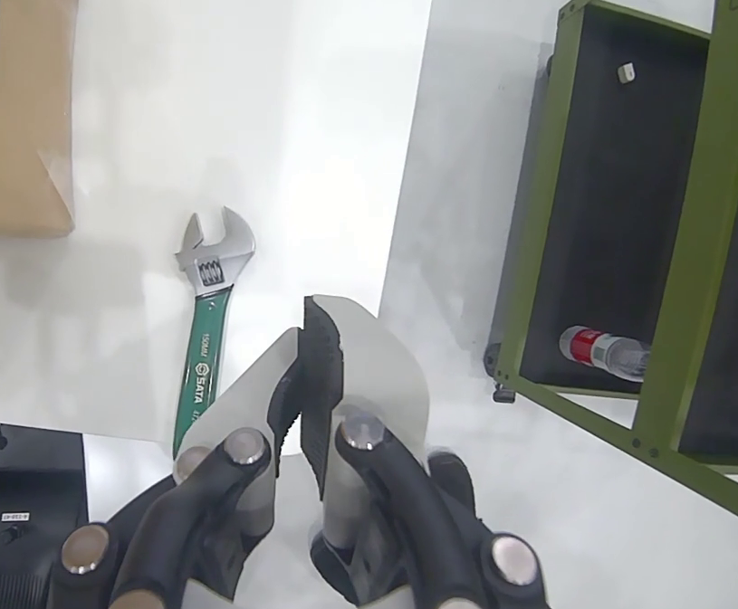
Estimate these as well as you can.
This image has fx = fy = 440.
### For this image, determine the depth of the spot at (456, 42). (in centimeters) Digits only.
84.9

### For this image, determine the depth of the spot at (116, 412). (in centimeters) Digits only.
23.5

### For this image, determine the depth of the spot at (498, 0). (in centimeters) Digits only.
85.7

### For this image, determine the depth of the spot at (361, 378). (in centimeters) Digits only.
9.8

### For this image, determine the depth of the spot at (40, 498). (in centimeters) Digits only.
56.4

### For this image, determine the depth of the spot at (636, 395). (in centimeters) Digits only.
83.2

